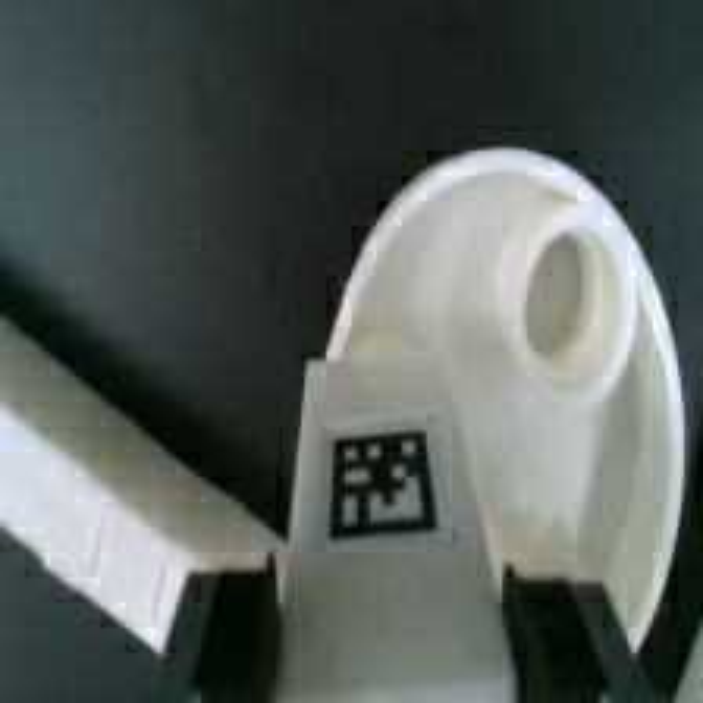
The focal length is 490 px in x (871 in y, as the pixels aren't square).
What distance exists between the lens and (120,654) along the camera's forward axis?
0.19 metres

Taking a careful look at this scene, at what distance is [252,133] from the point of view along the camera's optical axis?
16.5cm

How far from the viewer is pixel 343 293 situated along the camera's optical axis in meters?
0.17

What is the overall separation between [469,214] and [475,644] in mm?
97

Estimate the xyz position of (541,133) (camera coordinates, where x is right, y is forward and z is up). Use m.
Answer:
(0.059, 0.158, 0.038)

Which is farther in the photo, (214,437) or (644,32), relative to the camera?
(214,437)

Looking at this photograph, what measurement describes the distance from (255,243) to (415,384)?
8.6 cm

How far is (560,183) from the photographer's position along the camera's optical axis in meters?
0.14

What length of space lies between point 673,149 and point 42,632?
0.795 feet

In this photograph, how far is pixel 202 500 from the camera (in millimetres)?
169

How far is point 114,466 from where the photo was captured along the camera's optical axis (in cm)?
15.7

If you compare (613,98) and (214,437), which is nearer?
(613,98)

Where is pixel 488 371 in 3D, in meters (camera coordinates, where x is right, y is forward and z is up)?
(0.042, 0.158, -0.005)

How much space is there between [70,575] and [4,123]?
91 mm

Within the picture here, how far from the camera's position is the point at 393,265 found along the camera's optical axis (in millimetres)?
155

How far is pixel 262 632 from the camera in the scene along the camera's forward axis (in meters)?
0.07

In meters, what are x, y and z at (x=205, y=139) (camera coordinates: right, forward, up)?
(-0.051, 0.166, 0.039)

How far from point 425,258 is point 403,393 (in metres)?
0.06

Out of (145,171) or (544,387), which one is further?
(145,171)

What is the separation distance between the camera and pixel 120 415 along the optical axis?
6.98 inches

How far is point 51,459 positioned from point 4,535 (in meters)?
0.06
